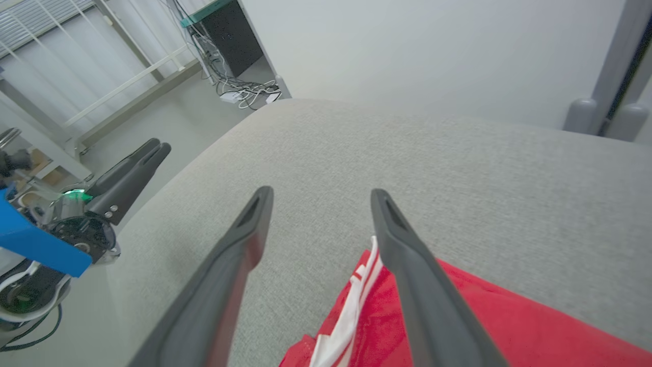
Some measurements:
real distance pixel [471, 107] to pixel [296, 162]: 0.485 meters
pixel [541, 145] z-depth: 0.273 meters
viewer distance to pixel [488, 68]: 0.520 meters
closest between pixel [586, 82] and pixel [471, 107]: pixel [586, 82]
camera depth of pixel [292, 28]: 0.827 meters
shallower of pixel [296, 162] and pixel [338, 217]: pixel [338, 217]
